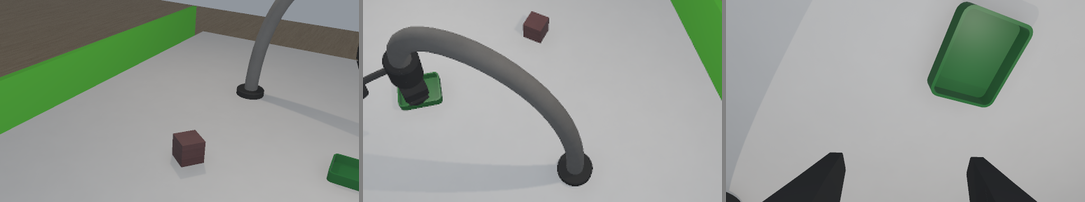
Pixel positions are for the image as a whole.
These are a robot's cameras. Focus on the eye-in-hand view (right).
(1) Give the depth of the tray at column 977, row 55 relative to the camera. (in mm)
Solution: 301 millimetres
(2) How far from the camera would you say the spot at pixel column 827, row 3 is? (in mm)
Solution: 252 millimetres
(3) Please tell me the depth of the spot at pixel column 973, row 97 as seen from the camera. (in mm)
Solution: 330 millimetres
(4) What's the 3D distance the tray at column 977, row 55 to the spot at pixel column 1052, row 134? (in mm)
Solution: 219 millimetres
